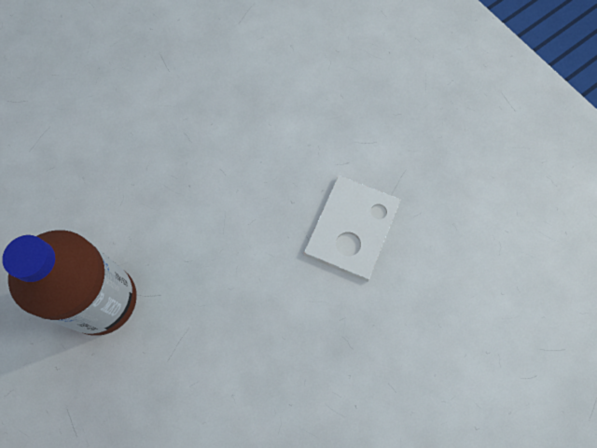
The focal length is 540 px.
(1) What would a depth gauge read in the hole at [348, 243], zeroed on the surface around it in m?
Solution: About 0.006 metres.
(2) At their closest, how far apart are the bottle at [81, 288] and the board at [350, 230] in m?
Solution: About 0.160 metres.
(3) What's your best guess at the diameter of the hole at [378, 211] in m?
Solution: About 0.016 metres.
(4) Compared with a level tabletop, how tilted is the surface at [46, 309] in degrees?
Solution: About 55°.
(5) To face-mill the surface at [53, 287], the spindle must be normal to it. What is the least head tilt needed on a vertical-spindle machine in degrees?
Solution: About 55°.
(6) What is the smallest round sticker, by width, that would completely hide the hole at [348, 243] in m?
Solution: About 0.024 metres.
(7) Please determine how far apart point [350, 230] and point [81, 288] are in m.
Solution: About 0.244 metres.
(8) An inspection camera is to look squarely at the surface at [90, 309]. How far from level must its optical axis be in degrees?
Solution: About 0°.
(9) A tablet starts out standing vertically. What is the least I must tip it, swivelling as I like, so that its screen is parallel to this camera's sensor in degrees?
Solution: About 71°.
